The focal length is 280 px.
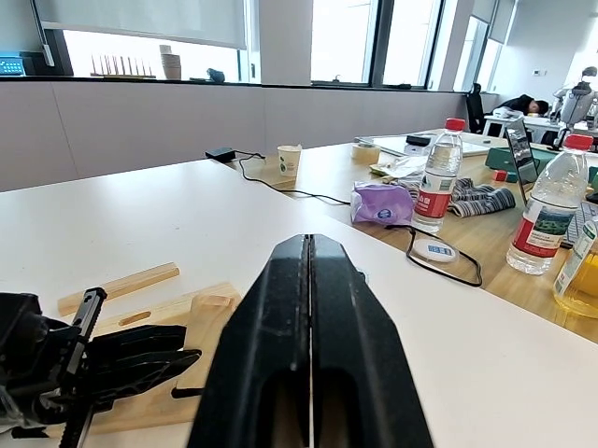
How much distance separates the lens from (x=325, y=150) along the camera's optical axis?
46.57 inches

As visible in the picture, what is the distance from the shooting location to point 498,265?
1.582 feet

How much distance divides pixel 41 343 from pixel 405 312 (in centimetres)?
34.3

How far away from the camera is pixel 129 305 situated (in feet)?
1.15

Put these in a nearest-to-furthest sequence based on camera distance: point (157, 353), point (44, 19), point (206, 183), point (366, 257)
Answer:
point (157, 353) → point (366, 257) → point (206, 183) → point (44, 19)

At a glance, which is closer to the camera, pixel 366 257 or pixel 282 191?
pixel 366 257

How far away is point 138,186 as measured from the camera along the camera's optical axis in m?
0.71

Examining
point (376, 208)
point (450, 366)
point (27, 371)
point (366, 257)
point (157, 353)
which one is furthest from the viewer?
point (376, 208)

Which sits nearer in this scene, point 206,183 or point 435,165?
point 435,165

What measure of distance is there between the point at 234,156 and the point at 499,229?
806mm

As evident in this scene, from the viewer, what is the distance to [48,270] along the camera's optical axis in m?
0.41

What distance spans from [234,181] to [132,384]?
2.047ft

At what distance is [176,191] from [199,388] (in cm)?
53.6

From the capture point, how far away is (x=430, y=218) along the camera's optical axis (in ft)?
1.87

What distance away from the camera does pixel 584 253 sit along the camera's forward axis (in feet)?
1.20

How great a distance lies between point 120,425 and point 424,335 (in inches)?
12.03

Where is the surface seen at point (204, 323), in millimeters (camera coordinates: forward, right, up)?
(305, -111, -100)

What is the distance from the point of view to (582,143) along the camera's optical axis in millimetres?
397

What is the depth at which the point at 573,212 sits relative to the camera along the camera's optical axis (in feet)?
1.37

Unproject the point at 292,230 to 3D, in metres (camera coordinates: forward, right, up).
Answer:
(0.538, -0.027, 0.001)

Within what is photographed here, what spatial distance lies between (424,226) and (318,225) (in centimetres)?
21.8

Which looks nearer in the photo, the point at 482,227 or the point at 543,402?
the point at 543,402

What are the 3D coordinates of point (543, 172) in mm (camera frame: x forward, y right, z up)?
(433, 360, 89)
